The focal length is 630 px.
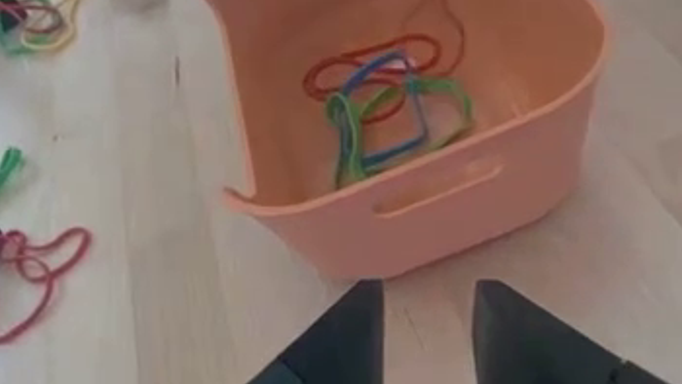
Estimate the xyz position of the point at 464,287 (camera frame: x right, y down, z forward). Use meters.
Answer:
(0.050, 0.039, 0.254)

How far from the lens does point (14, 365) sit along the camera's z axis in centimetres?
30.8

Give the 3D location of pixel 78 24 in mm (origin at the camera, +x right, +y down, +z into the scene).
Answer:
(-196, -125, 489)

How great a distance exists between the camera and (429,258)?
254 millimetres

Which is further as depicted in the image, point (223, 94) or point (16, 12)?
point (16, 12)

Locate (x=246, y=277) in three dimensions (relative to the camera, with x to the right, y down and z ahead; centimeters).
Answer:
(-4.3, 4.0, 29.3)

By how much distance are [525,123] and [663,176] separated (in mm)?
96

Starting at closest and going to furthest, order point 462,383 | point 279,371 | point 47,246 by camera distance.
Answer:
point 279,371
point 462,383
point 47,246

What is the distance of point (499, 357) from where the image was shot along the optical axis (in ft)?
0.306

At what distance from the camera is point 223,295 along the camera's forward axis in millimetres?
292

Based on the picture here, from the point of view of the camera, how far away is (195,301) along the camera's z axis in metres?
0.295

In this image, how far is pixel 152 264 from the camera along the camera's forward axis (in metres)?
0.317

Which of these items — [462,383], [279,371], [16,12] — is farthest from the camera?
[16,12]

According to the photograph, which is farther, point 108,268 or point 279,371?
point 108,268

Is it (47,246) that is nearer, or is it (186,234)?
(186,234)

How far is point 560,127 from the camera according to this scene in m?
0.205

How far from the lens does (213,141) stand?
1.179ft

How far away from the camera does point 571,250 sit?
248 millimetres

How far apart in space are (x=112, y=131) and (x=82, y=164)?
2.7cm

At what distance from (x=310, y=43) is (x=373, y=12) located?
0.130 feet

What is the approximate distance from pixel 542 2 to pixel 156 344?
22.1 cm

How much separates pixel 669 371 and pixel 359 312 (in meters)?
0.166

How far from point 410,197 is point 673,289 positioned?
0.103 meters
